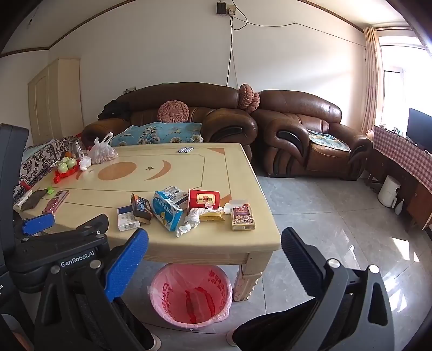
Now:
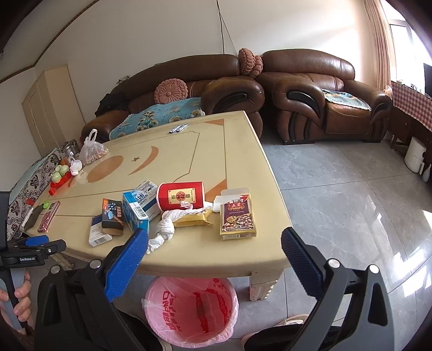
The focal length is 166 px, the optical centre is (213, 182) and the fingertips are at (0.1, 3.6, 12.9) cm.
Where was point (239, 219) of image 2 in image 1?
[244, 217]
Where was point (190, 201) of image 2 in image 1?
[211, 203]
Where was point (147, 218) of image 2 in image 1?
[181, 210]
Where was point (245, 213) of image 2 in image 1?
[248, 214]
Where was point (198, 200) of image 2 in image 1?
[216, 203]
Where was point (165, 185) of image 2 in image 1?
[193, 190]
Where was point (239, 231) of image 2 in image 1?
[244, 224]
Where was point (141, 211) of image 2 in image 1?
[175, 205]
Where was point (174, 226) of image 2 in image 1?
[199, 219]
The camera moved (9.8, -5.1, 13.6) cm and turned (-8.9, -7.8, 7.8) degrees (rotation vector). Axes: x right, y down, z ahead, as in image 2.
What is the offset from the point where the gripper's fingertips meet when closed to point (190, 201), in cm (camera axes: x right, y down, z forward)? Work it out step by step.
Same point in image 1: (211, 203)
Lens distortion: small
With the camera's turn undone = (211, 203) rotated by (8.9, 7.8, -7.8) degrees = (235, 176)
Parallax in x = 235 − 190 = 45 px
Pixels from centre = 235 − 213 = 22 px
Depth = (focal length × move right − pixels from centre × move ahead) / parallax = (166 × 9.8 − 22 × 13.6) / 45 = (1626.8 − 299.2) / 45 = 1327.6 / 45 = 29.5 cm
Right of the camera = (x − centre x) × depth / focal length = (190 − 213) × 29.5 / 166 = -4.1 cm
Down from the camera = (y − centre y) × depth / focal length = (201 − 182) × 29.5 / 166 = 3.4 cm
From the fingertips = (right, down, depth) − fingertips = (-4.1, 3.4, 29.5) − (0.1, 3.6, 12.9) = (-4.2, -0.2, 16.6) cm
Between the fingers? no
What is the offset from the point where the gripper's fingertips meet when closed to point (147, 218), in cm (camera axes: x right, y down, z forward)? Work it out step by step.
Same point in image 1: (181, 210)
Lens distortion: too large to triangulate
Depth by eye ≈ 26.8 cm
Right of the camera ≈ -11.6 cm
Down from the camera ≈ 6.2 cm
From the fingertips = (right, down, depth) − fingertips = (-11.6, 6.2, 26.8) − (0.1, 3.6, 12.9) = (-11.7, 2.6, 13.9) cm
Between the fingers? no
